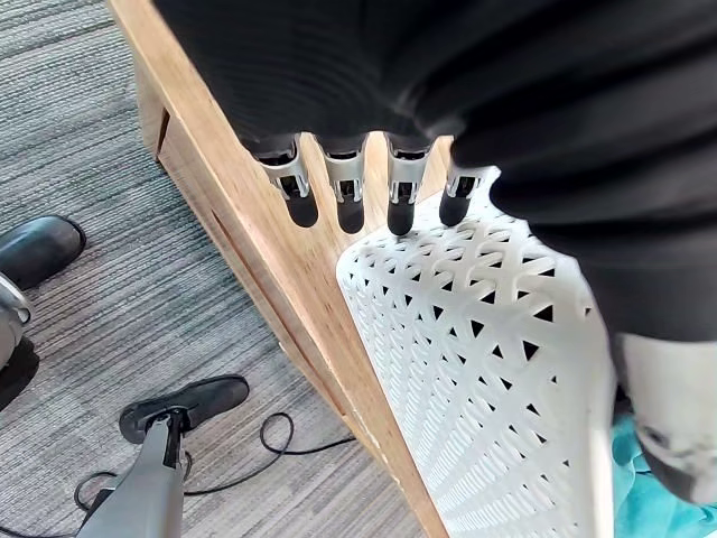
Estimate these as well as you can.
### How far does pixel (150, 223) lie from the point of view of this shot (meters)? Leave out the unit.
0.518

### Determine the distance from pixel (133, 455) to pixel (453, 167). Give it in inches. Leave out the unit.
27.0

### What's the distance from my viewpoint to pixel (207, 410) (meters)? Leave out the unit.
0.581

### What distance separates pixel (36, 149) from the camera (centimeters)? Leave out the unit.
45.0

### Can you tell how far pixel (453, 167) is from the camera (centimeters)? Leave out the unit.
12.7

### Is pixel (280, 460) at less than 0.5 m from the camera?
no

